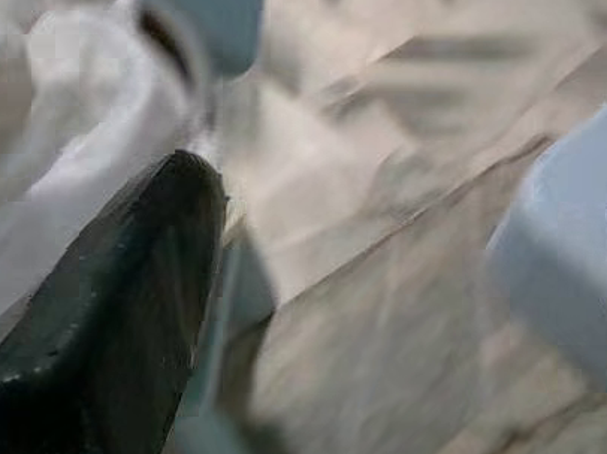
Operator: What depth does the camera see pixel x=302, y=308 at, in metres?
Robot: Approximately 0.913 metres.
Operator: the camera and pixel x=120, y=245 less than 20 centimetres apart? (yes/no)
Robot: yes
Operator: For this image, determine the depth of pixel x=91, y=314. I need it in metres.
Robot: Roughly 0.064 metres from the viewpoint.
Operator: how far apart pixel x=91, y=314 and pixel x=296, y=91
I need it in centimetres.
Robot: It's about 109.3 centimetres.
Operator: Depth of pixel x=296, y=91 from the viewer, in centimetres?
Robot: Somewhere near 112.4 centimetres.
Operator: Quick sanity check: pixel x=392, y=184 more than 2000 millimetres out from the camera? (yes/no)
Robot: no
